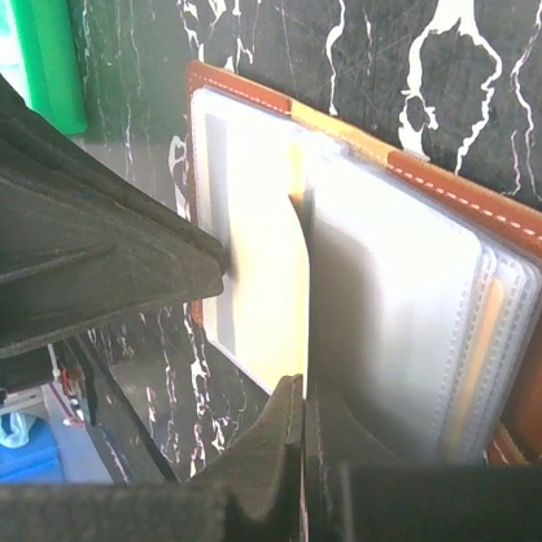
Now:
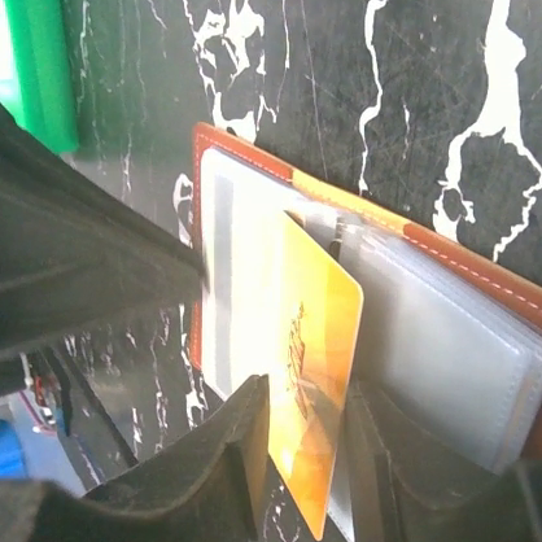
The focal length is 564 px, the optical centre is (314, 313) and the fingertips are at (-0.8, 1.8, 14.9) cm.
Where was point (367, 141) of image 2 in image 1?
[334, 64]
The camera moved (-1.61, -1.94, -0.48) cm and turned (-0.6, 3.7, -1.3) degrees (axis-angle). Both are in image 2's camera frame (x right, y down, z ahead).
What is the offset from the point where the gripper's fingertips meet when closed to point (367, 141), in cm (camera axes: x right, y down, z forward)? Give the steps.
In image 1: (334, 64)
Lens distortion: small
Without the rotation = (334, 64) rotated by (0.6, -3.7, 1.3) degrees = (303, 57)
Disparity in y = 57 − 141 = -84 px
Pixels from centre = 57 − 313 = -256 px
Depth = (focal length × move down − pixels from centre × move ahead) ÷ disparity = (564 × (-1.94) − (-256) × (-0.48)) ÷ (-84) = (-1094.16 − 122.88) ÷ (-84) = -1217.04 ÷ (-84) = 14.5 cm
Right of the camera = (x − centre x) × depth ÷ focal length = (367 − 314) × 14.5 ÷ 564 = 1.4 cm
Down from the camera = (y − centre y) × depth ÷ focal length = (141 − 313) × 14.5 ÷ 564 = -4.4 cm
From the fingertips = (right, down, depth) − fingertips = (1.4, -4.4, 14.5) − (-0.8, 1.8, 14.9) = (2.2, -6.2, -0.4) cm
Between the fingers? no
